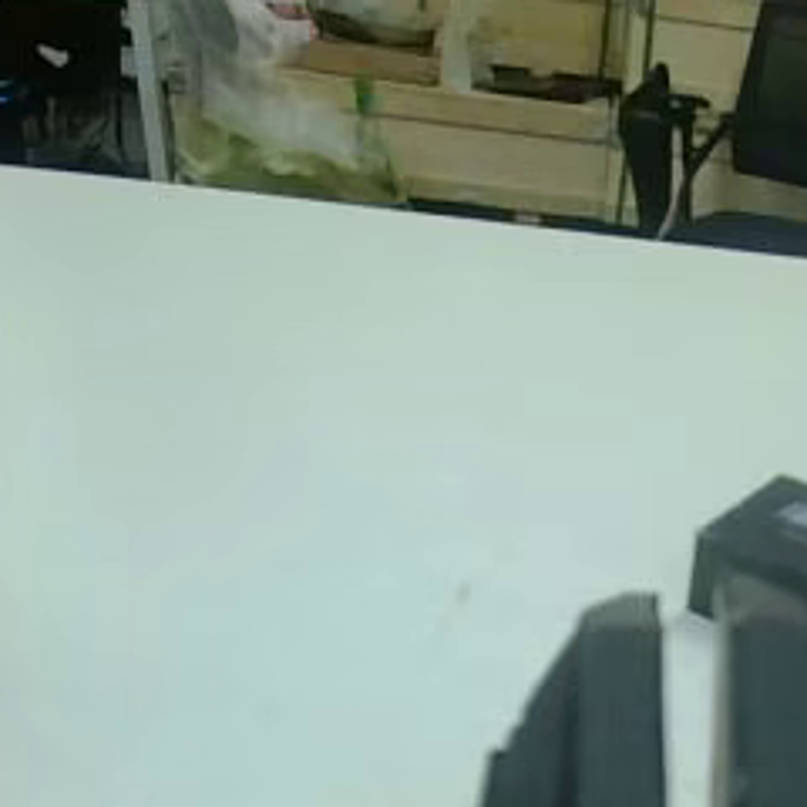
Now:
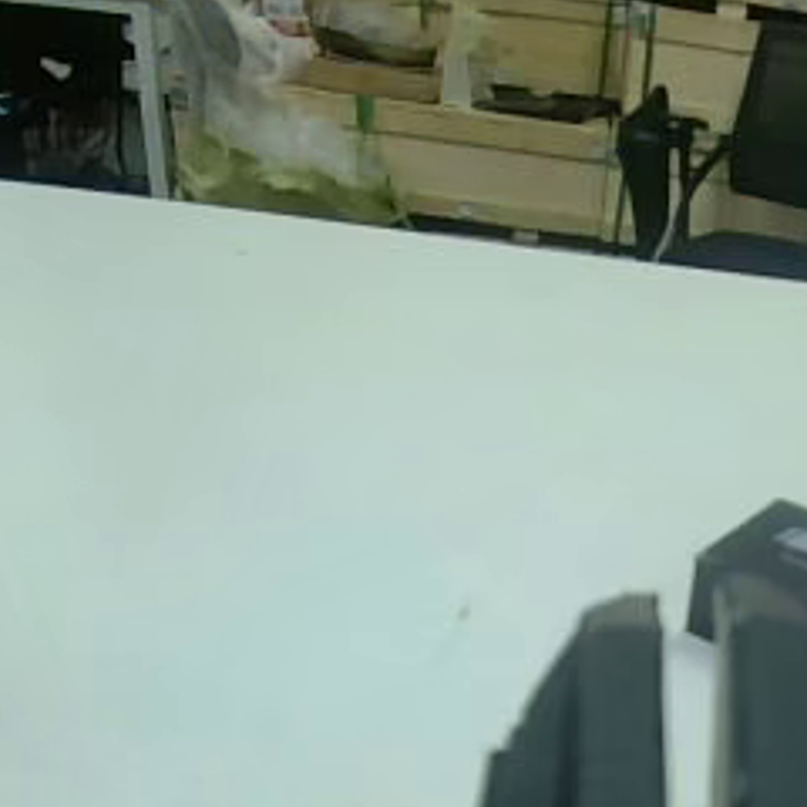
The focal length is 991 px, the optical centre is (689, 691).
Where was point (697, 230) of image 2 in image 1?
[700, 210]
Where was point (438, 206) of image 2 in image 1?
[440, 189]
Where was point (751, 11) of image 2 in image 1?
out of view
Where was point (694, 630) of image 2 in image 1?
[695, 608]
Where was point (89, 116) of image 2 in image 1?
[87, 102]
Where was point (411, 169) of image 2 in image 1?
[412, 152]
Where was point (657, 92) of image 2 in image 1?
[658, 71]
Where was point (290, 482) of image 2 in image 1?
[289, 464]
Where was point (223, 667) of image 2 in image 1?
[222, 649]
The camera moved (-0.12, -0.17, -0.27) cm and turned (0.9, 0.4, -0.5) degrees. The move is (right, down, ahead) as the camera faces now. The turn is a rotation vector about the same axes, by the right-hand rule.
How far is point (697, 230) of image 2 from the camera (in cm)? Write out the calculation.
Same point in image 1: (700, 210)
Lens distortion: small
Without the rotation = (700, 210) rotated by (-0.9, -0.4, 0.5) degrees = (697, 229)
Shift in y = 229 - 230 = -1 px, too small to triangulate
Estimated depth ≈ 269.1 cm
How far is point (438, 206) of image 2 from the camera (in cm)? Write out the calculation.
Same point in image 1: (440, 189)
Lens distortion: small
Without the rotation = (440, 189) rotated by (-0.9, -0.4, 0.5) degrees = (439, 205)
Shift in x = 439 - 438 = 1 px, too small to triangulate
Estimated depth ≈ 258.9 cm
